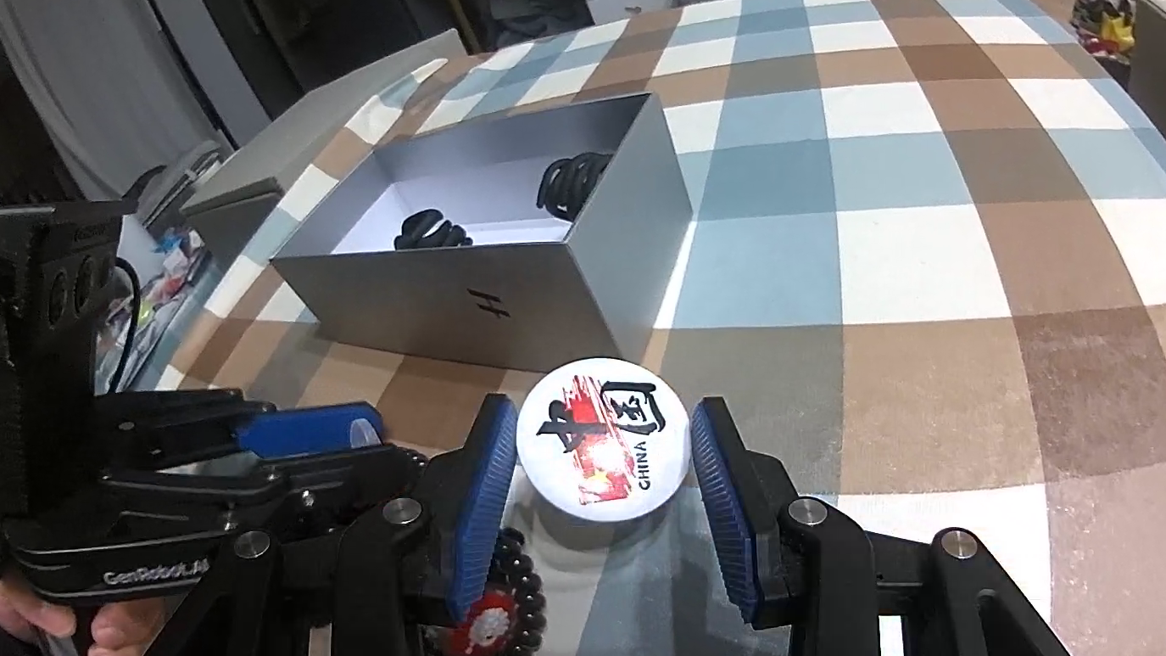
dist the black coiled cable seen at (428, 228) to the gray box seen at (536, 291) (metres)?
approx 0.090 metres
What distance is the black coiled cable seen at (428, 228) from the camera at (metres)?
0.225 metres.
